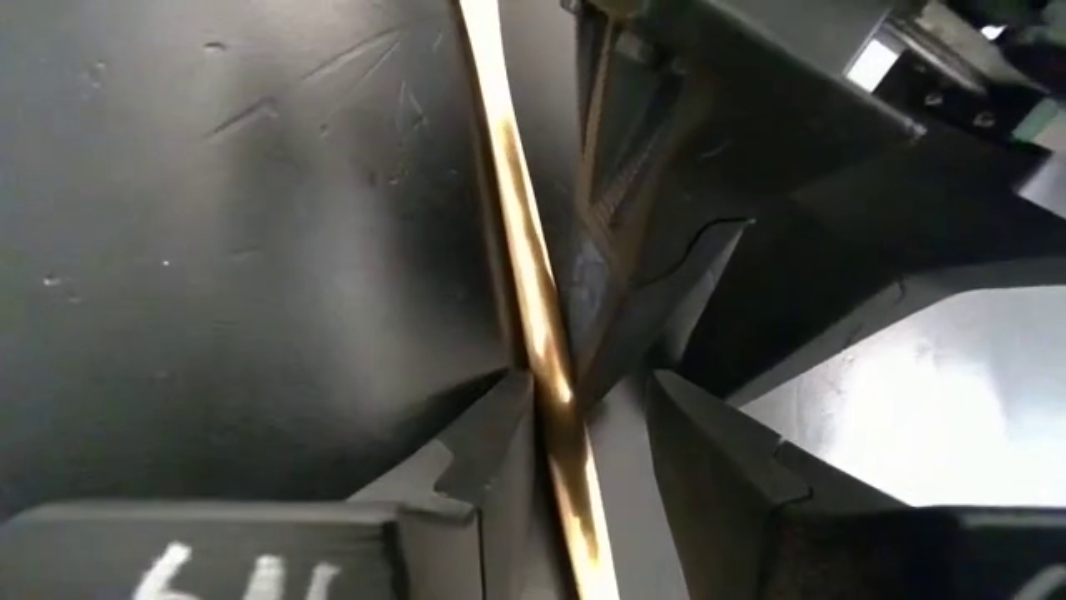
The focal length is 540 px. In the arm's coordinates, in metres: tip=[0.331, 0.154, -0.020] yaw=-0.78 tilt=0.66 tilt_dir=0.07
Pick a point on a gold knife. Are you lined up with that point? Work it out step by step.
Gold knife: at (532, 317)
Where the gripper would land if lowered straight down: (589, 394)
Offset right in the image ~ -0.011 m
Offset up in the image ~ 0.016 m
Image right, in the arm's axes = (cos(yaw), sin(yaw)) = (cos(-0.78), sin(-0.78)) = (0.711, -0.703)
Image up, in the arm's axes = (-sin(yaw), cos(yaw)) = (0.703, 0.711)
Move = offset right * image right + offset up * image up = -0.011 * (0.711, -0.703) + 0.016 * (0.703, 0.711) = (0.003, 0.019) m
Goal = tip + move = (0.331, 0.154) + (0.003, 0.019) = (0.334, 0.173) m
Distance to move = sqrt(0.003**2 + 0.019**2) = 0.019 m
Lined up (within 0.02 m)? 0.019 < 0.02, so yes
